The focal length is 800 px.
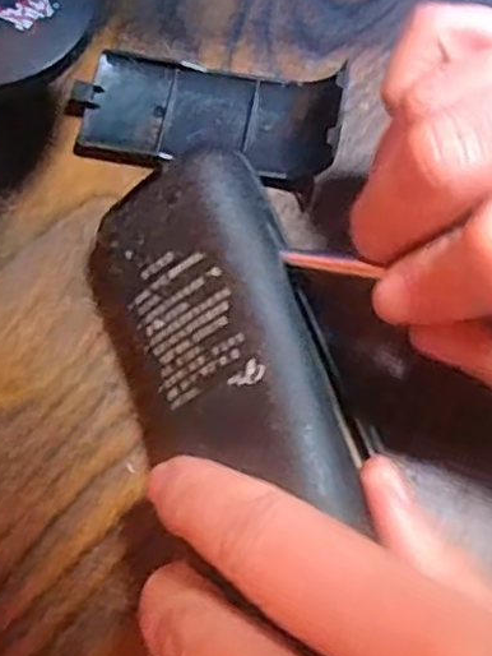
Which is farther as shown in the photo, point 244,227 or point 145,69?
point 145,69

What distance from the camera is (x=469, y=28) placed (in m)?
0.160

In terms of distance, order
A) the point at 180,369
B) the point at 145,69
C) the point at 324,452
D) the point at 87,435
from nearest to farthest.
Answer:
the point at 324,452 < the point at 180,369 < the point at 87,435 < the point at 145,69

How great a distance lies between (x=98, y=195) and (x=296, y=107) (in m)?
0.059

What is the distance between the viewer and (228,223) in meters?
0.171

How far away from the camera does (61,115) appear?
21.8 cm

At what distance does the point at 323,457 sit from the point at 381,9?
142 millimetres

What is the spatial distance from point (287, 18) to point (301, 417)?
0.129m

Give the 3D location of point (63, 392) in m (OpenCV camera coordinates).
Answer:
(-0.044, 0.015, 0.199)

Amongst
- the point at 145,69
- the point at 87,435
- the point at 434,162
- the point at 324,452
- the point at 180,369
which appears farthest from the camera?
the point at 145,69

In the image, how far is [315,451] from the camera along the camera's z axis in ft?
0.509

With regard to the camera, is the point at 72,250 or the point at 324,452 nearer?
the point at 324,452

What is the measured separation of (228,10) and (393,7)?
0.161ft

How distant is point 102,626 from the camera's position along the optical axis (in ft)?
0.609

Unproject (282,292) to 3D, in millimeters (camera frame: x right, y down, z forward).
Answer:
(8, -8, 169)

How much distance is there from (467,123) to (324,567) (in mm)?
77

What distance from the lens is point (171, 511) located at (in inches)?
6.23

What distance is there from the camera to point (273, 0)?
230mm

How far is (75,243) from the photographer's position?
0.209 m

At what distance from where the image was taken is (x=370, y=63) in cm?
22.3

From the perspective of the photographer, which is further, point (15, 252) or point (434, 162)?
point (15, 252)

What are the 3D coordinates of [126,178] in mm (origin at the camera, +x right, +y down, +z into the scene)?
(-32, -40, 214)

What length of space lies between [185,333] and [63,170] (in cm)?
6.9
